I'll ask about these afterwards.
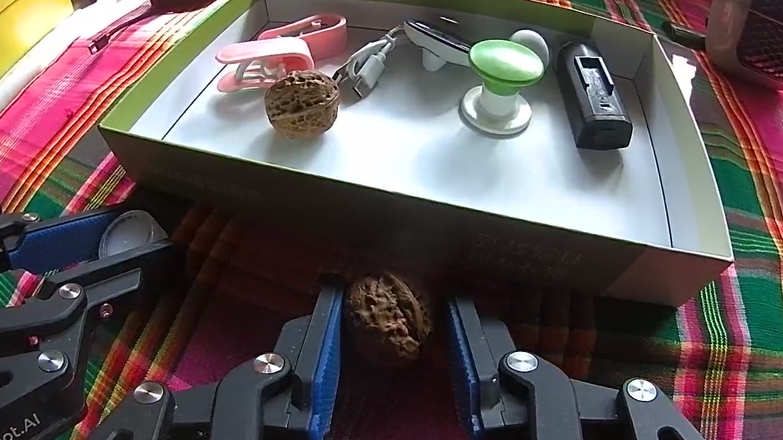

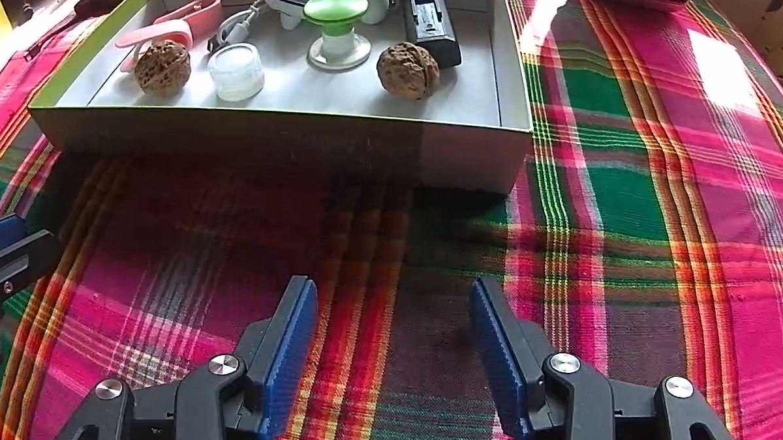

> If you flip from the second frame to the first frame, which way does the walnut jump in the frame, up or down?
Down
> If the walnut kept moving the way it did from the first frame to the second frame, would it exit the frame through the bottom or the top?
The top
